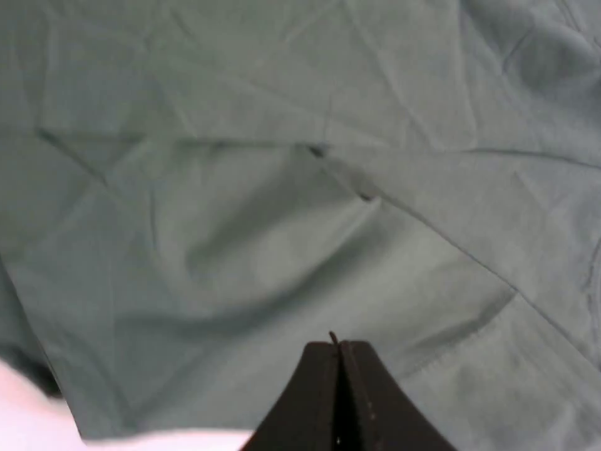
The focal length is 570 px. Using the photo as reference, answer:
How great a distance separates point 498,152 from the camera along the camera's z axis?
32.4cm

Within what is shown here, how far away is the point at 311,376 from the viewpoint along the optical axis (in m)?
0.097

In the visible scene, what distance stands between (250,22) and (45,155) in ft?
0.480

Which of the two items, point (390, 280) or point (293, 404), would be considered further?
point (390, 280)

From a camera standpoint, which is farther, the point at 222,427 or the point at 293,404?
the point at 222,427

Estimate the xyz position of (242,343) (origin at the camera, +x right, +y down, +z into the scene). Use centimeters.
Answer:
(-3.1, 6.4, 30.6)

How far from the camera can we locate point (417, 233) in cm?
31.7

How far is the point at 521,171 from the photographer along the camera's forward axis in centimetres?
32.1

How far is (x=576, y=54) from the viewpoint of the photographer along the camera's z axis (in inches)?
12.90

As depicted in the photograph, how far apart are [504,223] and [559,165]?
46 mm

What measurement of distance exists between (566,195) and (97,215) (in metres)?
0.268

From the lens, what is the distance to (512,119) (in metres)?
0.326

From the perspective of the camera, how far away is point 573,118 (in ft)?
1.059

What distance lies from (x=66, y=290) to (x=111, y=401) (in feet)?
0.223

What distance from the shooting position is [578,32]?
0.329m

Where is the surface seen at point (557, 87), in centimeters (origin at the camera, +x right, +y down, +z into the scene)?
(14.8, -8.0, 32.6)

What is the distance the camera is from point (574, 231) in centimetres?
31.4

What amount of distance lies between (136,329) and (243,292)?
0.063m

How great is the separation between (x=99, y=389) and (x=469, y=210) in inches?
8.86

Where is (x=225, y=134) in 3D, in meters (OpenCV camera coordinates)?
(-0.045, -0.055, 0.344)
